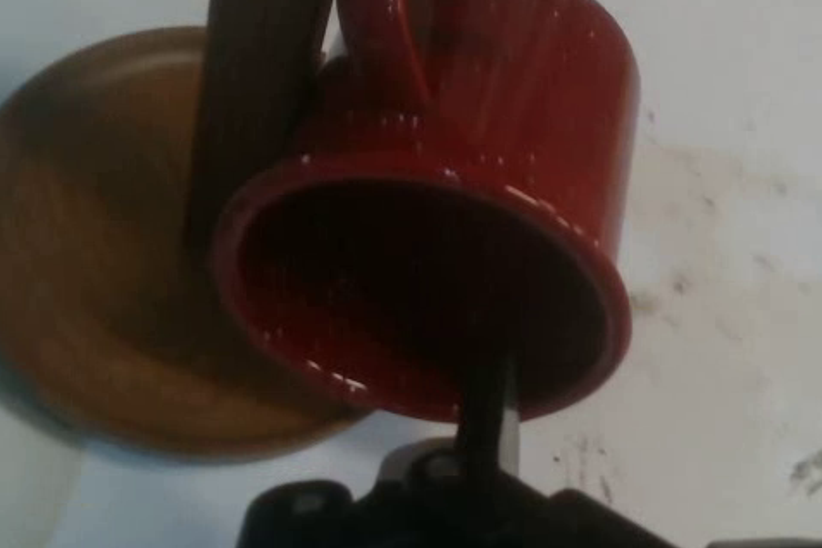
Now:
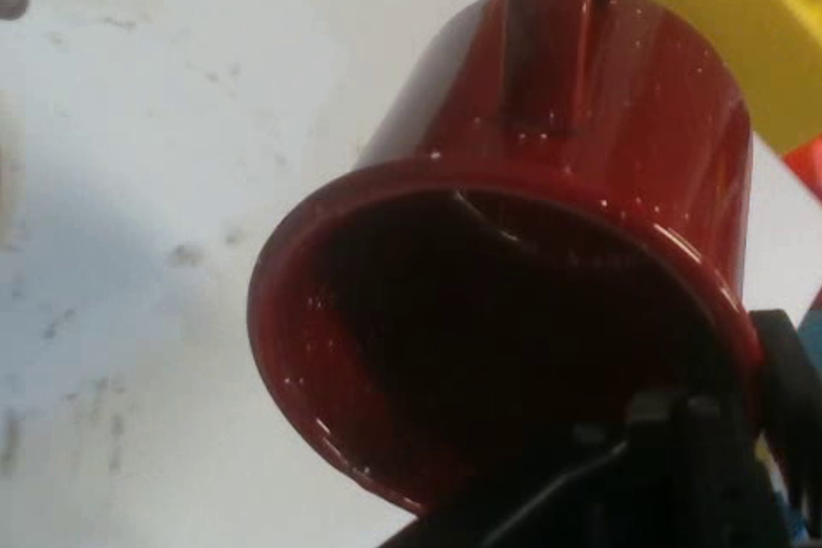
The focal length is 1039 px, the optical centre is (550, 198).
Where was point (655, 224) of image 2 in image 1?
moved
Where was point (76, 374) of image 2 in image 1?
hidden
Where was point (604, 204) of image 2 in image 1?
moved
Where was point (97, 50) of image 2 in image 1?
hidden
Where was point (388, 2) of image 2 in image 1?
[773, 30]
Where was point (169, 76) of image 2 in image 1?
hidden
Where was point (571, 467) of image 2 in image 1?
moved
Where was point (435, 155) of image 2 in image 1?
moved
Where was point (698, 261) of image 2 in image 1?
moved
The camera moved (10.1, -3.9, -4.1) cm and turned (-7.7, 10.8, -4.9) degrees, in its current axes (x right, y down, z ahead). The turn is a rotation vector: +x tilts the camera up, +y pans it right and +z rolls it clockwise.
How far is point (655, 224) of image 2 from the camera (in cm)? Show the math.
Match in image 1: it moved, so can't triangulate
Depth ~ 14.7 cm
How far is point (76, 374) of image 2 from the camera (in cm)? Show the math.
Match in image 1: hidden, so can't triangulate
Depth ~ 37.4 cm
